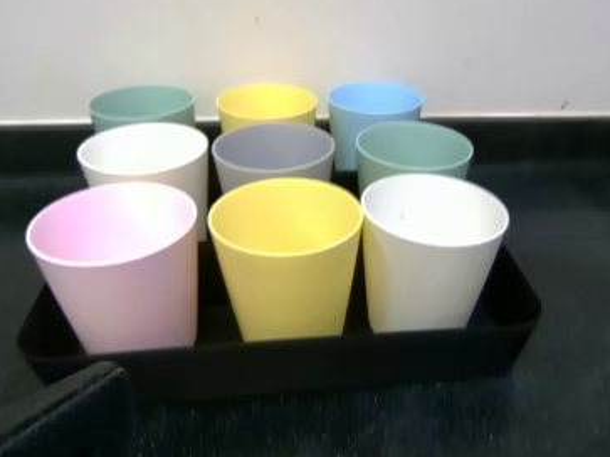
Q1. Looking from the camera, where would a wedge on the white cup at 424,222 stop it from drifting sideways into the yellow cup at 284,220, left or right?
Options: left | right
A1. left

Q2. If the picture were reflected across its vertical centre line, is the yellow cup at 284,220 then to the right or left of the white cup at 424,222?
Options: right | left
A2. right

